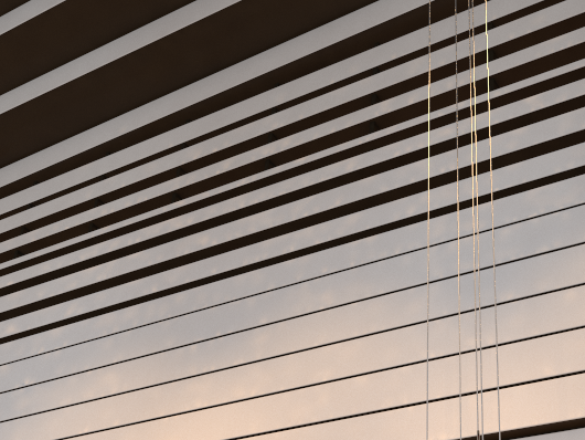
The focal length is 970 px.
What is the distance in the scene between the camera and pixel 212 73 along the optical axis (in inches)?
223

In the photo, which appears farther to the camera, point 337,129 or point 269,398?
point 337,129

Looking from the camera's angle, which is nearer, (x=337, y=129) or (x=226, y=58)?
(x=337, y=129)

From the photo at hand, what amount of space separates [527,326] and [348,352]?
2.45 ft

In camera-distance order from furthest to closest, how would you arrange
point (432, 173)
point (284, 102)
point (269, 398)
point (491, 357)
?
point (284, 102) > point (432, 173) > point (269, 398) > point (491, 357)

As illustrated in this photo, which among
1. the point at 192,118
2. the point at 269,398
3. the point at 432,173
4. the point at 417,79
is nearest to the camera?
the point at 269,398

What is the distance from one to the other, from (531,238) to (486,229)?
208 mm

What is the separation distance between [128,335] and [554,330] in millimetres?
2128

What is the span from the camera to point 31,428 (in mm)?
4707

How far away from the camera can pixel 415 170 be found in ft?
14.3

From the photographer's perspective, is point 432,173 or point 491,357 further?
point 432,173

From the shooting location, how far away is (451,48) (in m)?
4.80

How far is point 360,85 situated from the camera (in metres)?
5.00

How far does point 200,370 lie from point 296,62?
5.98 ft

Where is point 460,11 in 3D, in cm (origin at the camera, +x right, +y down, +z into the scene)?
(81, -99, 499)

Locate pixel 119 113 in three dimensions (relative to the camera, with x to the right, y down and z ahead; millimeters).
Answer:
(-1026, -620, 5950)

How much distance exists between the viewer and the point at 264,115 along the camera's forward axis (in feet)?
17.6

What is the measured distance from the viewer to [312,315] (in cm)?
417

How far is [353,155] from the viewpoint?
187 inches

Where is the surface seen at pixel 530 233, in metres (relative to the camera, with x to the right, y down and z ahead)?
(0.92, 0.06, 3.83)

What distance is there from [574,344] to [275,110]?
237 centimetres

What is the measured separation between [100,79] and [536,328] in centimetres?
318

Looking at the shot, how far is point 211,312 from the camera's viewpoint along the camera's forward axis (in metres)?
4.51
